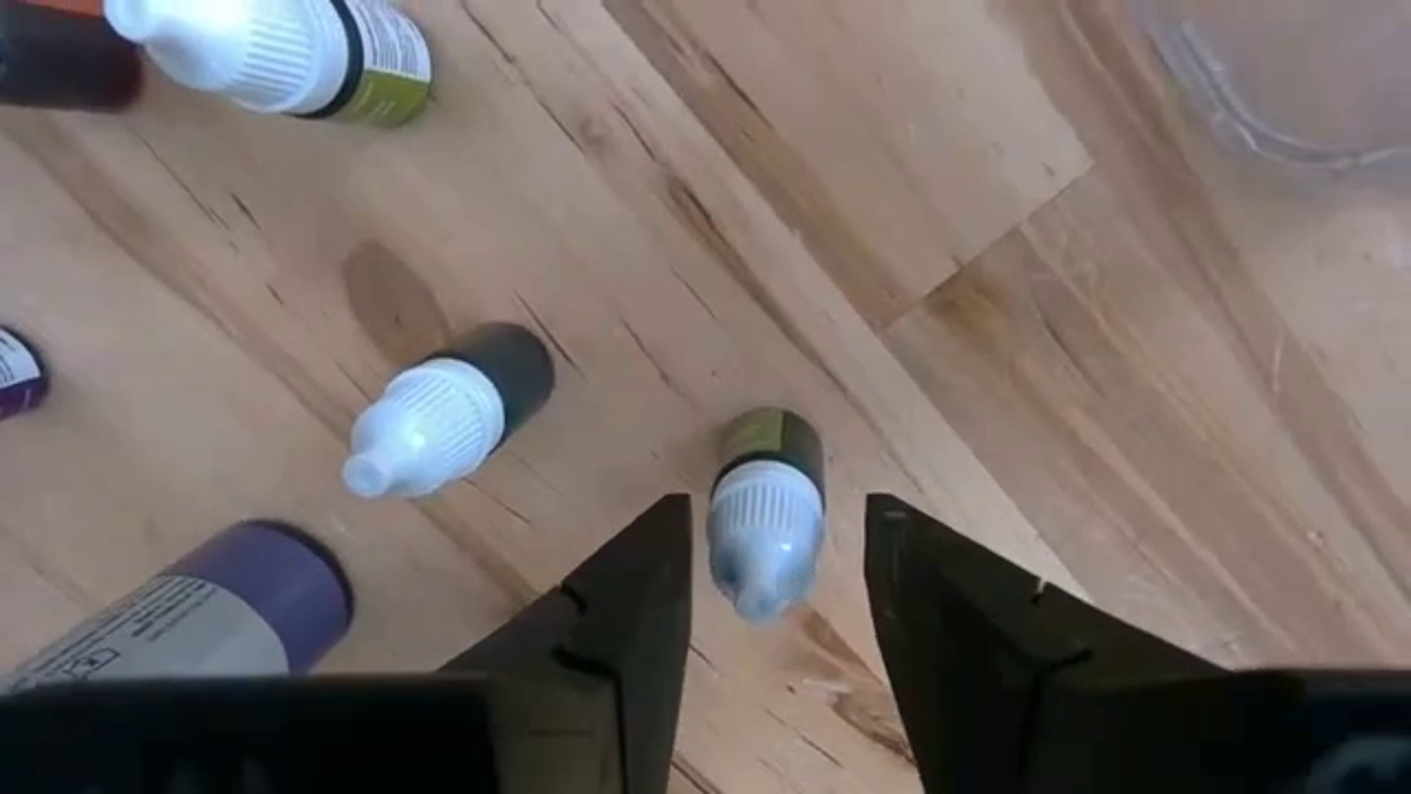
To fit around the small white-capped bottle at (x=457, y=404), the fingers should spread 0.017 metres.
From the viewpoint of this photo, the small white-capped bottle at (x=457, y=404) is 0.103 metres away.
